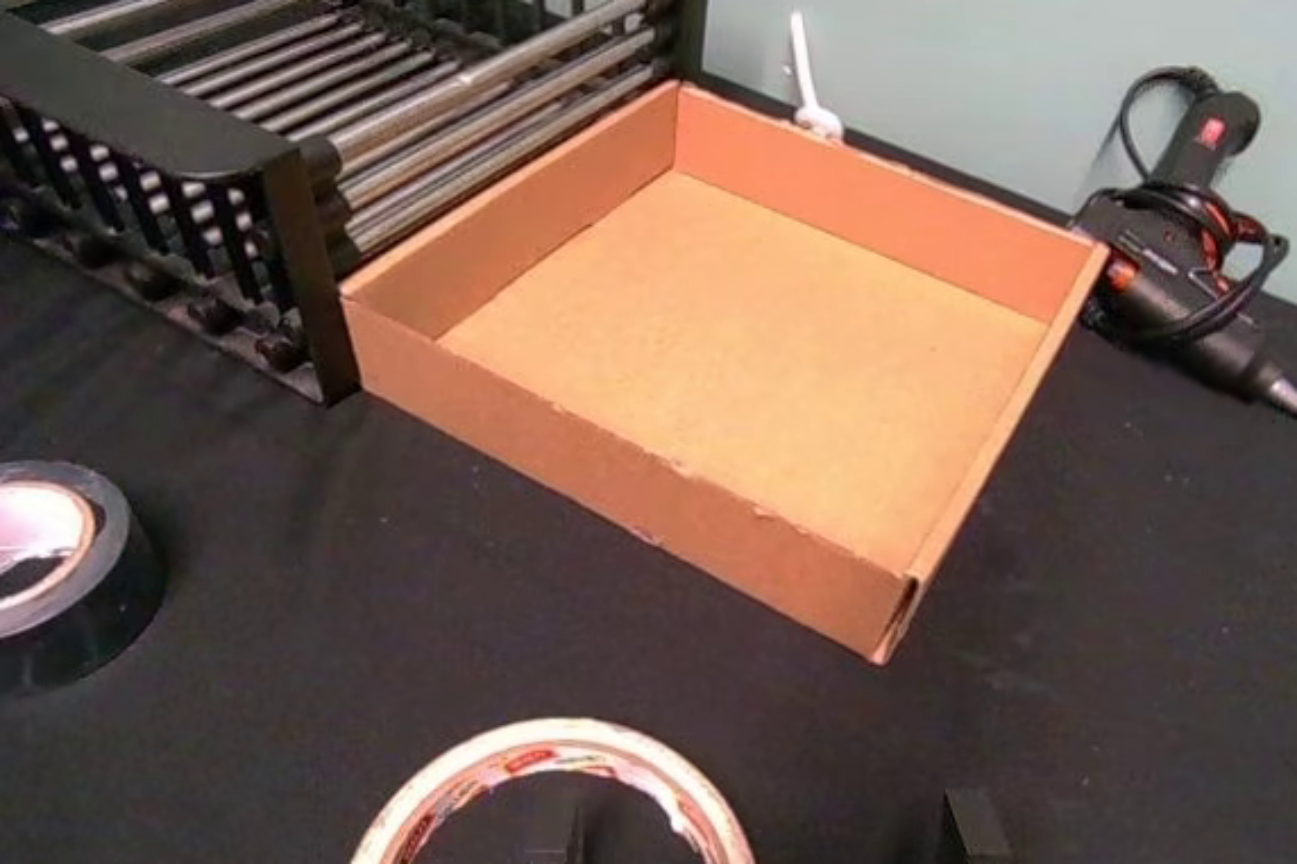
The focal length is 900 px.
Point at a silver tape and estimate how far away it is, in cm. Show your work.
Position in the image: (103, 624)
Edges: (81, 466), (81, 676)
Size in the image = 676 - 466 = 210 px
Actual size ~ 5.6 cm
Distance from the camera = focal length * actual size / size in the image = 900 * 5.6 / 210 = 24.0 cm
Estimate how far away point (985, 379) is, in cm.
33.8
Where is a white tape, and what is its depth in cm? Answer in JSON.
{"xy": [554, 747], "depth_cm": 22.2}
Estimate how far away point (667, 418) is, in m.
0.306
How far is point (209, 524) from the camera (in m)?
0.260
